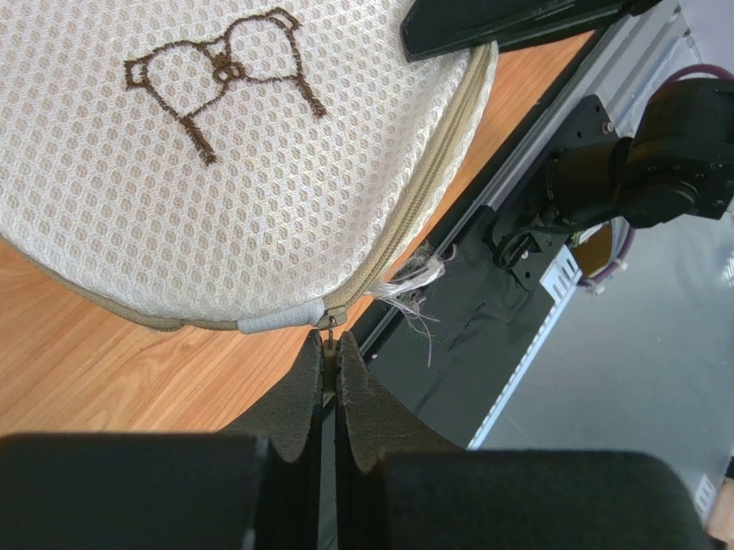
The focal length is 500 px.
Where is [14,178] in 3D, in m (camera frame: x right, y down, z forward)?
(-0.097, -0.026, 0.128)

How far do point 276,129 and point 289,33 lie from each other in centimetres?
3.3

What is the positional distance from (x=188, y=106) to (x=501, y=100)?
338 millimetres

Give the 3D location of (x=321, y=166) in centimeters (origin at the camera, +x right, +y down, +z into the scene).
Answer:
(-1.4, -3.3, 15.0)

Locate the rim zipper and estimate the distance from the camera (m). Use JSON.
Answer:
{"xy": [412, 211], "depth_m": 0.151}

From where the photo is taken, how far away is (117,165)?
13.6 centimetres

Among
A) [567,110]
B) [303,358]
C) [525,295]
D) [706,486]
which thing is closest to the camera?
[303,358]

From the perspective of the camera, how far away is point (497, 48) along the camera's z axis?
178 mm

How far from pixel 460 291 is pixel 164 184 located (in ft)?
0.95

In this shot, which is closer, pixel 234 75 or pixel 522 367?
pixel 234 75

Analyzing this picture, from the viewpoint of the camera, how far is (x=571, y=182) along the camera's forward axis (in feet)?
1.35

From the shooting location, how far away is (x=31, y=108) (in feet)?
0.43

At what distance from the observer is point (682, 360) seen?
58.4 cm

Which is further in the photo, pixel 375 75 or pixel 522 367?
pixel 522 367

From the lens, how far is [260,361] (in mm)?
303

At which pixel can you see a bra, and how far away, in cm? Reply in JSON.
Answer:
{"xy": [222, 75], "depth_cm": 14.9}

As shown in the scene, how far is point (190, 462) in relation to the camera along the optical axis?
0.103 ft

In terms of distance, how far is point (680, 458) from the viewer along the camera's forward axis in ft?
1.91

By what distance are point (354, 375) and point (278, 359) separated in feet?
0.69
